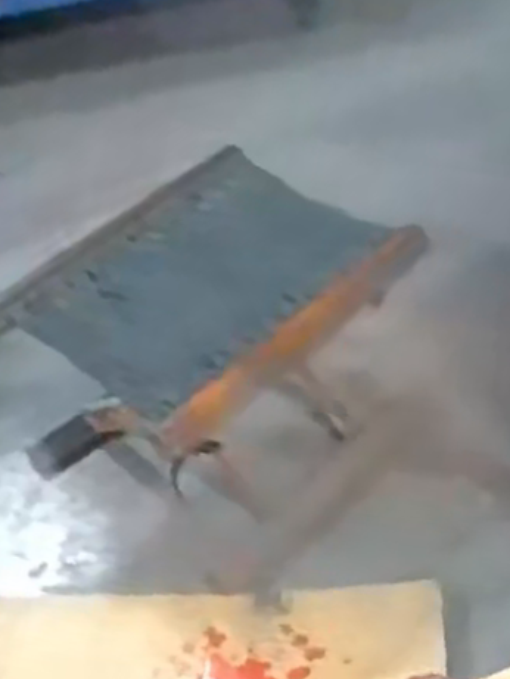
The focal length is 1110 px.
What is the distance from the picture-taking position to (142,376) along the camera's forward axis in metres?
0.96

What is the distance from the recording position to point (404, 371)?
47.58 inches

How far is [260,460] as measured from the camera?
1130 millimetres

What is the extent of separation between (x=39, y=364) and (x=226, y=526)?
0.33 m

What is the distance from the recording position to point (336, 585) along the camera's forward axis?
103.9 cm

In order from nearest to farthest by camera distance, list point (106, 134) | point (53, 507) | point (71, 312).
point (71, 312)
point (53, 507)
point (106, 134)

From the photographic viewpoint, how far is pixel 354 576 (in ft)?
3.41

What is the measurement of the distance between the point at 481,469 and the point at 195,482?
11.50 inches

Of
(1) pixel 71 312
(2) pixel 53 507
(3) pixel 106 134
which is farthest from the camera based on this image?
(3) pixel 106 134

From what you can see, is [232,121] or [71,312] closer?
[71,312]

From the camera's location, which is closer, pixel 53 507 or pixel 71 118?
pixel 53 507

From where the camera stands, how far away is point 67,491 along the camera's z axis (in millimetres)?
1155

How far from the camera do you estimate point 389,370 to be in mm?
1213

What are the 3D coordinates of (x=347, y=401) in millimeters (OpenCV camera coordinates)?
(98, 67, 1182)

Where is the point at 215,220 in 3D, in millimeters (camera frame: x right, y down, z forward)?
(-36, -113, 1114)

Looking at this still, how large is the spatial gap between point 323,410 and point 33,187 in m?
0.69

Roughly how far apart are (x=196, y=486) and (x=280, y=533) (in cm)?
9.8

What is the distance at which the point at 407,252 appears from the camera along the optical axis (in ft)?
3.45

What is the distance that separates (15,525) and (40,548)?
0.05 meters

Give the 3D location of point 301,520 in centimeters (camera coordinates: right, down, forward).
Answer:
(4.5, 17.9, 108.1)

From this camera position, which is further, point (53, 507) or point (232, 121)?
point (232, 121)

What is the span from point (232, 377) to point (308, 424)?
247 millimetres

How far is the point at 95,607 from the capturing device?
1.03 meters
